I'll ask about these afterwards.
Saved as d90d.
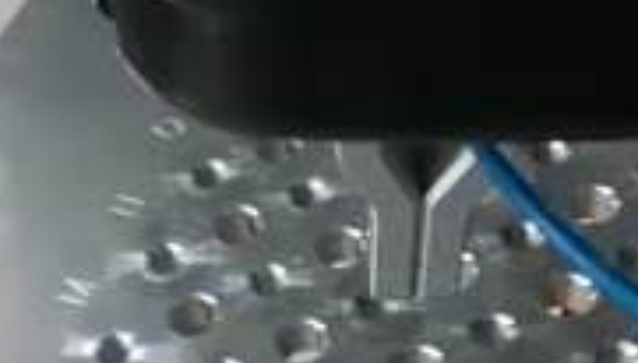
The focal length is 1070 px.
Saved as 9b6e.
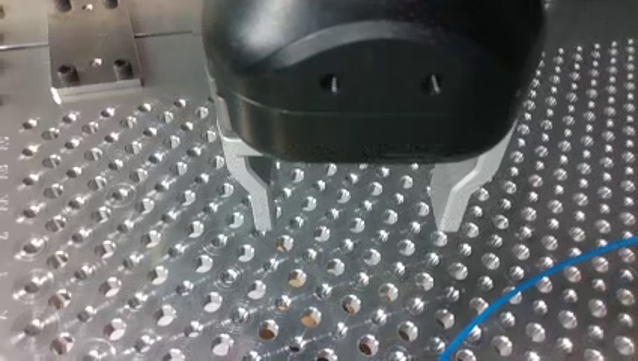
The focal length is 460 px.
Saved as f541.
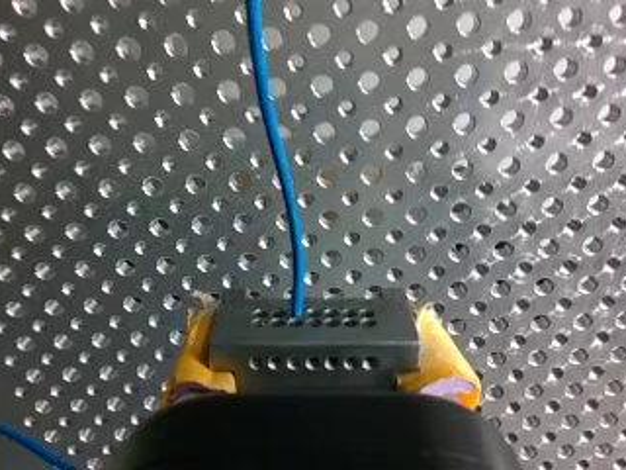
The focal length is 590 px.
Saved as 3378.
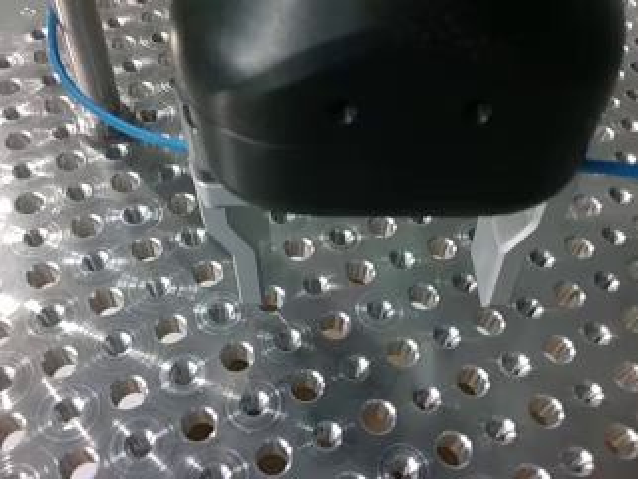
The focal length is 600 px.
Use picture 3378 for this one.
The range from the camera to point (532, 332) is 17.2 cm.
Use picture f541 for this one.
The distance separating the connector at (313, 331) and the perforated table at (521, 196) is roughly 18.1 cm.
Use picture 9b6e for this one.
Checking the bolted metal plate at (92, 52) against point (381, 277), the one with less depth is point (381, 277).
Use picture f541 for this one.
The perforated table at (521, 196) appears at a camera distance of 26.9 cm.
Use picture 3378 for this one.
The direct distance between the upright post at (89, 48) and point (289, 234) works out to 8.0 cm.
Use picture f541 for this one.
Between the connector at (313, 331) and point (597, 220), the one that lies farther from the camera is point (597, 220).
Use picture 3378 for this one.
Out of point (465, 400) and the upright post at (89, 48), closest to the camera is point (465, 400).
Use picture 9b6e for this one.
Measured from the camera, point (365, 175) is 26.2 cm away.
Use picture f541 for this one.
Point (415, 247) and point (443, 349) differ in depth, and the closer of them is point (443, 349).
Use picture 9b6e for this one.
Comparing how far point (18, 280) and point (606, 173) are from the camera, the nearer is point (18, 280).
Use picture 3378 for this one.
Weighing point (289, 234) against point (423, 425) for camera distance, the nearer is point (423, 425).
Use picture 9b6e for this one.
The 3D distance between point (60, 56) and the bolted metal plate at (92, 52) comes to 1.8 cm.
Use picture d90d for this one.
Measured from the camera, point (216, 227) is 19.6 cm away.
